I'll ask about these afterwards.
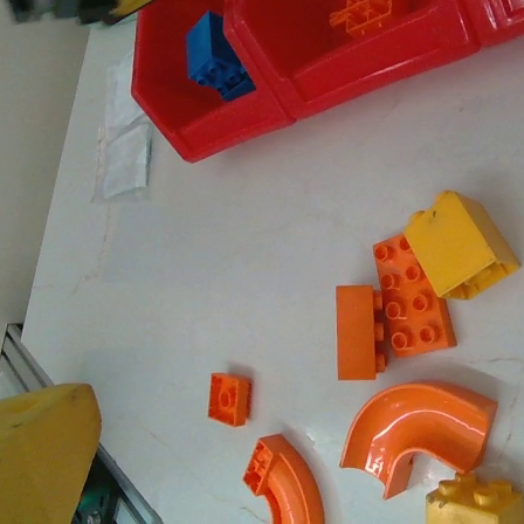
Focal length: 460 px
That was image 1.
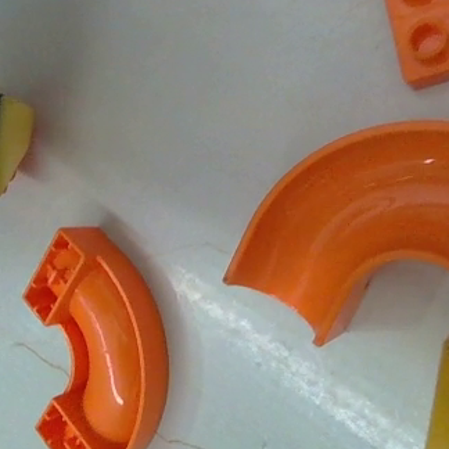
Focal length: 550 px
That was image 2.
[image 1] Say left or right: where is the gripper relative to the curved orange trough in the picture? left
